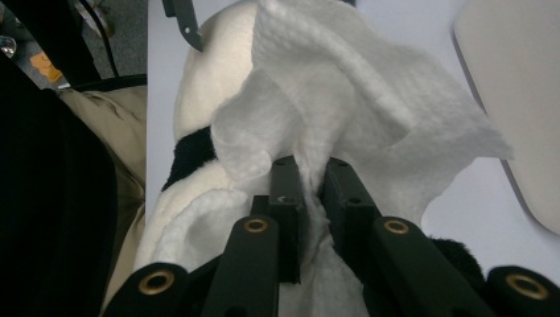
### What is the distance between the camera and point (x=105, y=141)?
15 in

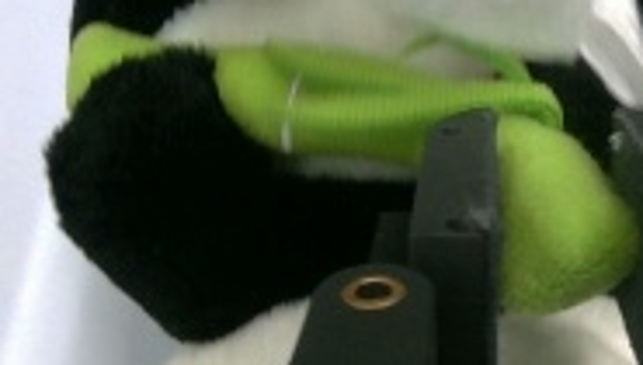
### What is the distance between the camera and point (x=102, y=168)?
5 in

